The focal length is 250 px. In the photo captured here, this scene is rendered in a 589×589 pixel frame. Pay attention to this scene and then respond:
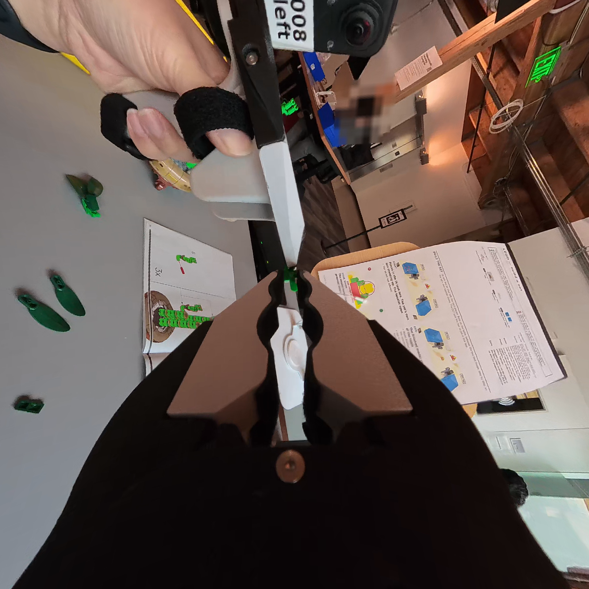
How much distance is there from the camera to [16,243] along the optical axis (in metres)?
0.235

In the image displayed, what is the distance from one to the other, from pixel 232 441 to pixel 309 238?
125.00 inches

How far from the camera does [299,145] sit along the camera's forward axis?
253.5 cm

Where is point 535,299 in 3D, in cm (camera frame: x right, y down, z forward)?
(344.3, 6.8, 353.5)

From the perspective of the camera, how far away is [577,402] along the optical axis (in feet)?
10.490

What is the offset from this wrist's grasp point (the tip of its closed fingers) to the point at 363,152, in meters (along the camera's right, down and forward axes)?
(0.767, -1.546, 2.568)

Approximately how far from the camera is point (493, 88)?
403.1 cm

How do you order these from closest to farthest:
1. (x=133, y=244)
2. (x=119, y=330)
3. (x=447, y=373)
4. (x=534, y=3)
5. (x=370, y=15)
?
(x=370, y=15) → (x=119, y=330) → (x=133, y=244) → (x=447, y=373) → (x=534, y=3)

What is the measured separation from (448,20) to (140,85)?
7.430 metres

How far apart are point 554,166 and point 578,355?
10.094 feet

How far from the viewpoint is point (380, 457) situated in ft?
0.169

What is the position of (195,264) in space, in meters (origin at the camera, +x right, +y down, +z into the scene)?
(-0.168, -0.051, 0.422)

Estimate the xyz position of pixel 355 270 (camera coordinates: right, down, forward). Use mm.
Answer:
(123, -49, 500)

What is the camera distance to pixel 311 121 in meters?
2.151

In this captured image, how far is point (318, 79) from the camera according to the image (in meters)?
2.479

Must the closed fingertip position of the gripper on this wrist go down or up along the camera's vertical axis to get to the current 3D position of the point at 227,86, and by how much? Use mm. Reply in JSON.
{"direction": "up", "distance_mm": 102}

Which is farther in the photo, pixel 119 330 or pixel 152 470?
pixel 119 330

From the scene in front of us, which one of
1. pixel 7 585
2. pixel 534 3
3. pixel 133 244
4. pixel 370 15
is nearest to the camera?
pixel 370 15

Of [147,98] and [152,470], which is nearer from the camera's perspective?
[152,470]

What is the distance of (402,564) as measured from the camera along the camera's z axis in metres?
0.039

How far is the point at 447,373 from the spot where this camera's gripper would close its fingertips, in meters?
0.406

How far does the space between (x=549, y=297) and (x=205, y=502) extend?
16.235 ft

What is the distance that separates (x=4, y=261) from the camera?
22.5 cm

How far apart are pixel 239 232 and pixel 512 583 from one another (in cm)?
57.9

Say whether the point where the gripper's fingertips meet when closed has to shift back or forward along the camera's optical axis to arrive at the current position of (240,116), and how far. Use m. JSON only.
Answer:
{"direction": "back", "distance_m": 0.028}

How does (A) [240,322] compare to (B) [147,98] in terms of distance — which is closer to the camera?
(A) [240,322]

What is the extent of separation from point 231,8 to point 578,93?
17.154 feet
